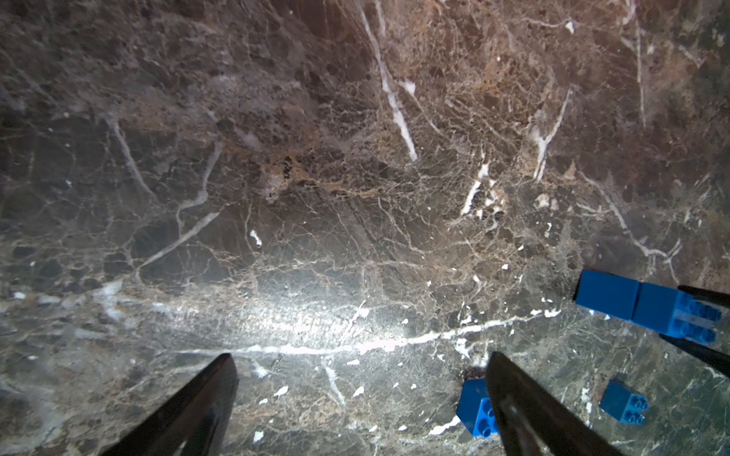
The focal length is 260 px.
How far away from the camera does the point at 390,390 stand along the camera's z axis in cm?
19.2

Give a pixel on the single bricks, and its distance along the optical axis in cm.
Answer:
(473, 409), 20.2 cm

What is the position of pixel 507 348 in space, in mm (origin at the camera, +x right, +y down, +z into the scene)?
(131, 105, 226)

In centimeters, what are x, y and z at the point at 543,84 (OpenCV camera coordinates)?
(13.8, -9.6, 19.2)

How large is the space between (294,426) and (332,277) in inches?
3.89

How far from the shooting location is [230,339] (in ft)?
0.490

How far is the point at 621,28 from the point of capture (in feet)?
0.679

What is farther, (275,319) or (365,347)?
(365,347)

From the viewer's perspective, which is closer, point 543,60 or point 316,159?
point 316,159

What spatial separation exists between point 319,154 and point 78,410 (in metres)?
0.176

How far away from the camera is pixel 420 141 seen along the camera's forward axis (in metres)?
0.167

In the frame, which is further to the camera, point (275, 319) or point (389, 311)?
point (389, 311)

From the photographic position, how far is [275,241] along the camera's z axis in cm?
14.9

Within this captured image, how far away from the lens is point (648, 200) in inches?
10.08

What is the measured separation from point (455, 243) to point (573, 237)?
12.8 centimetres

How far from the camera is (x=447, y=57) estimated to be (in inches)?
6.46

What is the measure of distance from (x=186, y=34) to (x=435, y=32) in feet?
0.449

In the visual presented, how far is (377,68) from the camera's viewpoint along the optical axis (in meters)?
0.151
